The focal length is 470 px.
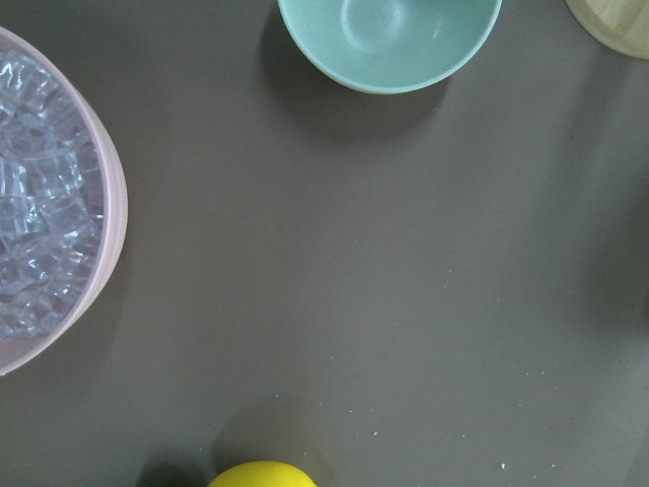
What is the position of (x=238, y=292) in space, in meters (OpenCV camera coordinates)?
(-0.063, 0.037, 0.342)

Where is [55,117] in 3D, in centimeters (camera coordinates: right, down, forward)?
(-15.6, -7.2, 27.0)

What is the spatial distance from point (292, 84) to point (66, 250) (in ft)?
0.602

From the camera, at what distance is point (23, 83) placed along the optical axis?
259 millimetres

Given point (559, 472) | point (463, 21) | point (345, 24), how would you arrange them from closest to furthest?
point (463, 21) < point (345, 24) < point (559, 472)

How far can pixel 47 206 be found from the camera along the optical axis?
0.276 meters

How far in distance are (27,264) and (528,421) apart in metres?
0.355

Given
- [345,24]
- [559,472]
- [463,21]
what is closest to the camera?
[463,21]

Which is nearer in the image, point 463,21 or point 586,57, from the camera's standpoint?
point 463,21

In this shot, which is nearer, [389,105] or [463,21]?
[463,21]

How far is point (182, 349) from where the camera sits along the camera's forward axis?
0.344 metres

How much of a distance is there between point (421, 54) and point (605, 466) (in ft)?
1.075

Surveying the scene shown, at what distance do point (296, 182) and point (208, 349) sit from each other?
138mm

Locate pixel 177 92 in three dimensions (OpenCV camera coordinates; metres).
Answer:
(-0.105, -0.106, 0.334)

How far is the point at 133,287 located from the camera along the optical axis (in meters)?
0.342

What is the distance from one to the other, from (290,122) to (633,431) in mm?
339

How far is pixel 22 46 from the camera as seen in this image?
0.240 metres

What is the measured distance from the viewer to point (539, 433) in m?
0.346

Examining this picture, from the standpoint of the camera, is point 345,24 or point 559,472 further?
point 559,472

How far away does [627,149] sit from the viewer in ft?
1.096

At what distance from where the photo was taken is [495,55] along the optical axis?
33.1cm

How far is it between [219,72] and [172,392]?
235 mm

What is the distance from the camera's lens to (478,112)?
1.094ft
